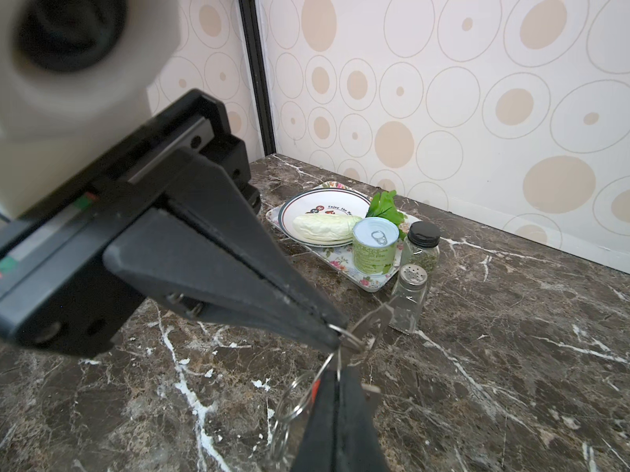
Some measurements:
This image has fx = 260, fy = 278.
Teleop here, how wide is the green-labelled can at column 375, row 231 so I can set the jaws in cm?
6.7 centimetres
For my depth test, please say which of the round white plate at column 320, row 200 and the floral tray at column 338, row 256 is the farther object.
the round white plate
